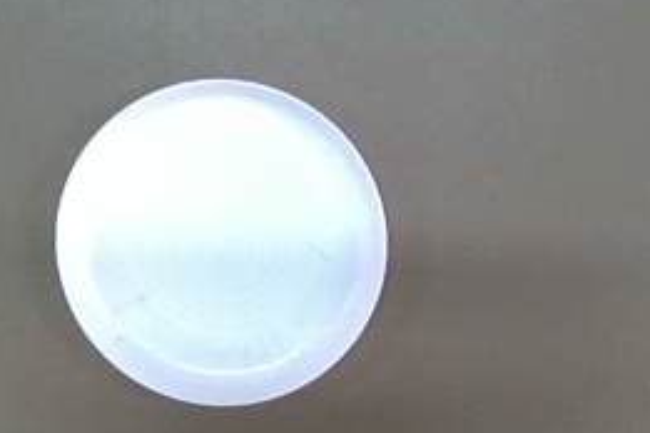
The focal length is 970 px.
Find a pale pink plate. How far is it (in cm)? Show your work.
Position in the image: (222, 245)
Edges: (56, 243), (389, 243)
Size in the image = 389 − 56 = 333 px
Real size ≈ 18.7 cm
Depth = focal length × real size ÷ size in the image = 970 × 18.7 ÷ 333 = 54.5 cm
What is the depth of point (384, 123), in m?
0.542
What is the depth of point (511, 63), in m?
0.535
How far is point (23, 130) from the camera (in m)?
0.541
